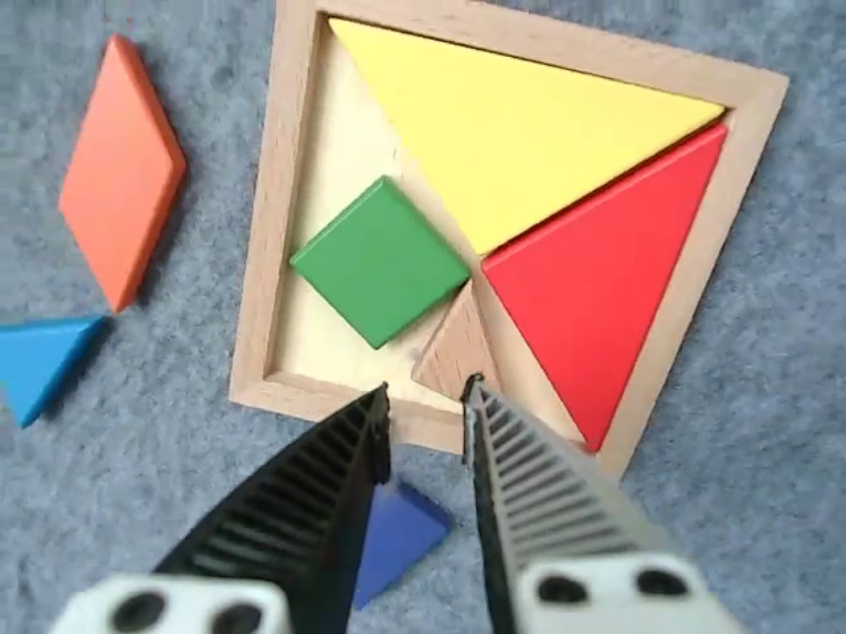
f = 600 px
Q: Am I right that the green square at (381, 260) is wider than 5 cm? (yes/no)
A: No.
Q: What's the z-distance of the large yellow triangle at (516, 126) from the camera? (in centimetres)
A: It's about 14.7 cm away.
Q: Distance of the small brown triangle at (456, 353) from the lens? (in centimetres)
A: I'd say 16.0 cm.
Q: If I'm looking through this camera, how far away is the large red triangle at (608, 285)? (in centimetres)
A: About 16.0 cm from the camera.
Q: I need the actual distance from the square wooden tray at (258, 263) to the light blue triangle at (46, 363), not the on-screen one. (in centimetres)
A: My estimate is 7.3 cm.
